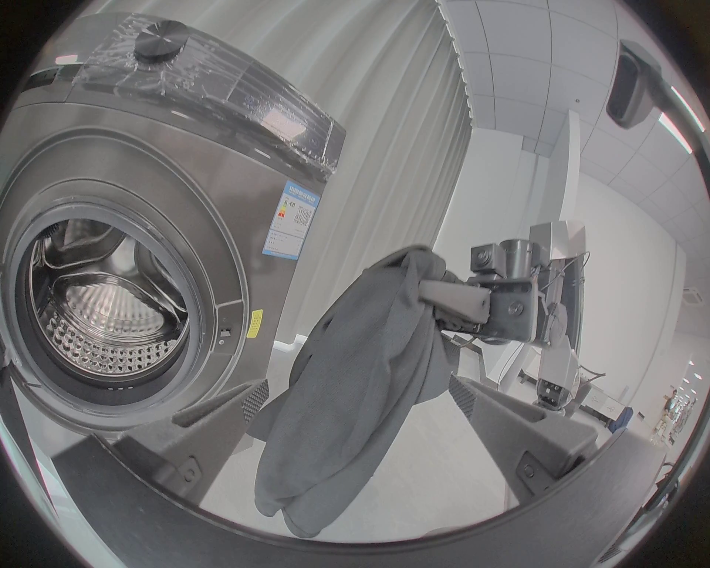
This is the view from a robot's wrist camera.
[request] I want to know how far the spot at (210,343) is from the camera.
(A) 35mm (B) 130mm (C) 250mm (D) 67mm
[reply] C
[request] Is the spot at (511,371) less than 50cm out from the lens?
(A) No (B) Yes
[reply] A
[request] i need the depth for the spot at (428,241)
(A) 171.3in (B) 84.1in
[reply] B
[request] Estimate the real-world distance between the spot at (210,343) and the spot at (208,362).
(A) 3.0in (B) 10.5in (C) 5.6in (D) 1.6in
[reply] D
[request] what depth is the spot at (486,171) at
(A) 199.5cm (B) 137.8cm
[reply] A
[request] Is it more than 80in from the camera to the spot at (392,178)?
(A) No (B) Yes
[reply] A
